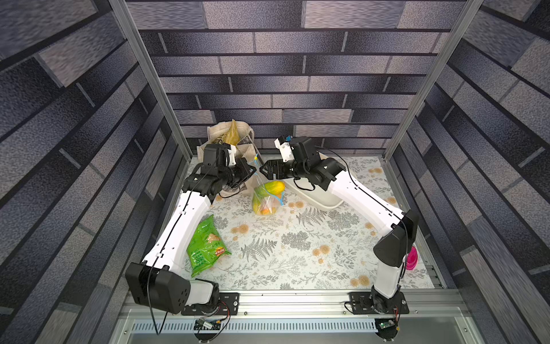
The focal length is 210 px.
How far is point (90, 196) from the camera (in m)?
0.609
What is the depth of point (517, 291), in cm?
59.1
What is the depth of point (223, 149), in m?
0.585
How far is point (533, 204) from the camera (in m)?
0.549
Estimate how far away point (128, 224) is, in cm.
77.2
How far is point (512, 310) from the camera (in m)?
0.603
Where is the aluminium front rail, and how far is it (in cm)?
(437, 317), 76.3 cm
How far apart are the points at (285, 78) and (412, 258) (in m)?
0.883
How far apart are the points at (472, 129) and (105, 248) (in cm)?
129.3
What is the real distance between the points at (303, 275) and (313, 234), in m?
0.180
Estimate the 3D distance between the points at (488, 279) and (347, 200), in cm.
57.8
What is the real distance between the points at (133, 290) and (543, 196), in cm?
98.4
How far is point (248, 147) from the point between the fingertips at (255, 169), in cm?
14.0
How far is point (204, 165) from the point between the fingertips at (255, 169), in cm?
22.8
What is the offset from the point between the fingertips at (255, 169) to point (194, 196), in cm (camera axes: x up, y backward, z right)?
-7.1, 26.5, -11.7
